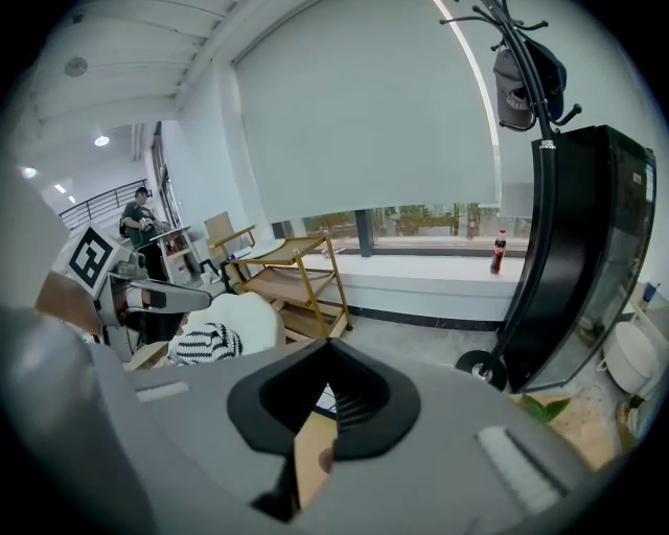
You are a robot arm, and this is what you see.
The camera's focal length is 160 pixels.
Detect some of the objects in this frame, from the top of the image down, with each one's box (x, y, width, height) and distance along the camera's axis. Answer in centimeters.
1. wooden serving cart: [211, 227, 141, 114]; 80.7 cm
2. white chair: [168, 293, 117, 62]; 69.4 cm
3. black and white cloth: [168, 322, 75, 43]; 63.4 cm

